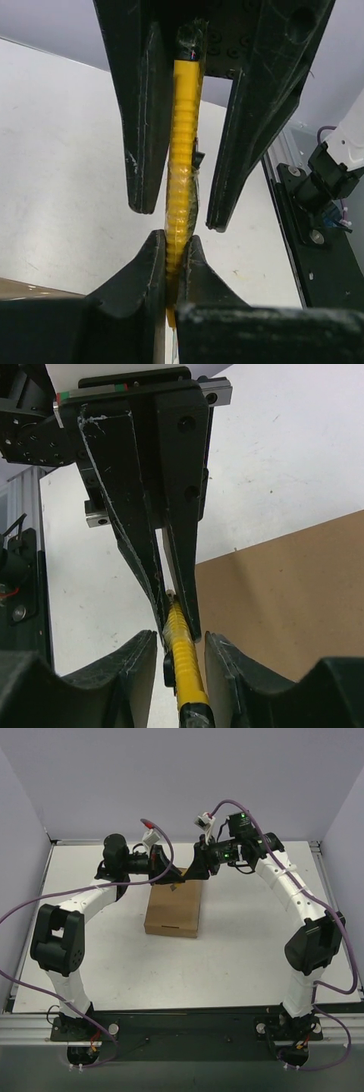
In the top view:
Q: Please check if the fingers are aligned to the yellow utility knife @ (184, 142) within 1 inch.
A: no
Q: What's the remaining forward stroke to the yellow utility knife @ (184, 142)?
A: Close to 1.1 centimeters.
